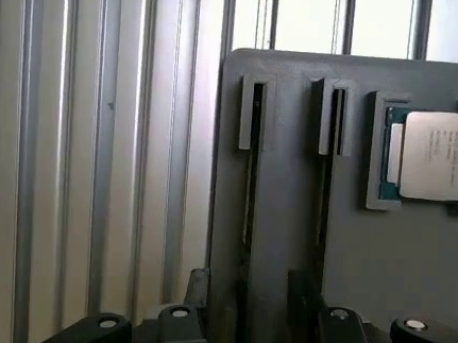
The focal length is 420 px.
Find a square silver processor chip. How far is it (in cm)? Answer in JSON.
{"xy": [442, 141], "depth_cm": 19.7}
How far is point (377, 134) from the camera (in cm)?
20.0
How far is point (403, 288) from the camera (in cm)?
21.5
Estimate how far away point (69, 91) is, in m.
0.217
